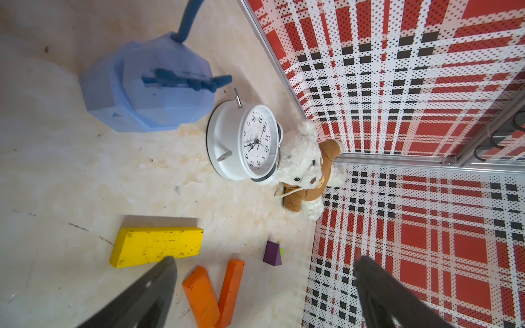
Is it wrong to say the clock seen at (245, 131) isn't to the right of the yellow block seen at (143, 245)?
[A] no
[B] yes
B
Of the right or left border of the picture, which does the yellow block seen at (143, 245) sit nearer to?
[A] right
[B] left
B
